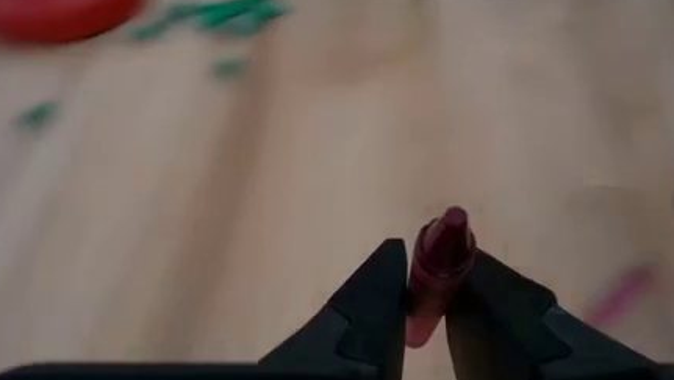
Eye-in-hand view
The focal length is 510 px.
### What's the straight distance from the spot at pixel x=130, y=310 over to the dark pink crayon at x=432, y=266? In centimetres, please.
Around 23 centimetres.

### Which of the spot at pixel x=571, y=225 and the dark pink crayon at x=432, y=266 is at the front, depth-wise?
The nearer one is the dark pink crayon at x=432, y=266.

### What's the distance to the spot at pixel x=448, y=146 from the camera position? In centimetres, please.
The depth is 34 centimetres.

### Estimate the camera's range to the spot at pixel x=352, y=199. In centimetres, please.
Somewhere near 31 centimetres.

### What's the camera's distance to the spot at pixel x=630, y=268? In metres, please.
I'd estimate 0.28 metres.

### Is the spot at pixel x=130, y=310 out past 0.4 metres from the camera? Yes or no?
No

